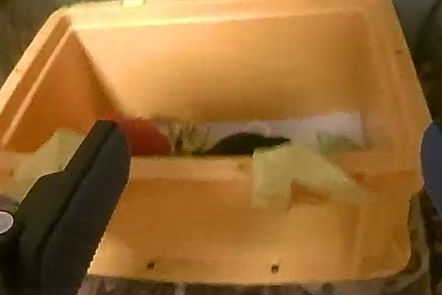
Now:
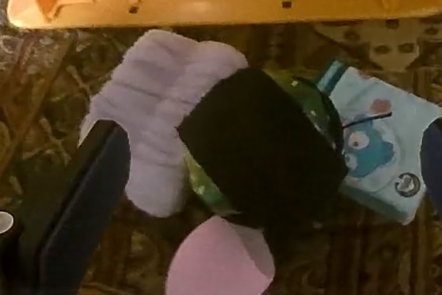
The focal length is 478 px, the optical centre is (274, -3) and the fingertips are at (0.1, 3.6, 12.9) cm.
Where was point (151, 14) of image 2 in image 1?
[165, 271]
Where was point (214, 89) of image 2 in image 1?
out of view
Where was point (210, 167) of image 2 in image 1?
out of view
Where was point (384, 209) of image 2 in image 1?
out of view
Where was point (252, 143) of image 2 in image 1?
out of view
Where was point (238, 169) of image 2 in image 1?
out of view
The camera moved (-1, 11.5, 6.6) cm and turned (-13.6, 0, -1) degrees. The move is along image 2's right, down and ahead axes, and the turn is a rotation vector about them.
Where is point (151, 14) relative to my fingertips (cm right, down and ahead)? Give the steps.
In image 1: (165, 271)
Lens distortion: too large to triangulate
Depth ≈ 28.4 cm
Right of the camera ≈ -7.5 cm
Down from the camera ≈ 1.0 cm
From the fingertips = (right, down, depth) - fingertips = (-7.5, 1.0, 28.4) - (0.1, 3.6, 12.9) = (-7.6, -2.6, 15.5) cm
Between the fingers? no
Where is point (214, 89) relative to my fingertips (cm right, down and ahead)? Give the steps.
In image 1: out of view, so can't triangulate
Depth ≈ 17.2 cm
Right of the camera = (x - centre x) · depth / focal length = (214 - 274) · 17.2 / 478 = -2.2 cm
Down from the camera = (y - centre y) · depth / focal length = (89 - (-3)) · 17.2 / 478 = 3.3 cm
From the fingertips = (right, down, depth) - fingertips = (-2.2, 3.3, 17.2) - (0.1, 3.6, 12.9) = (-2.3, -0.3, 4.3) cm
Between the fingers? no
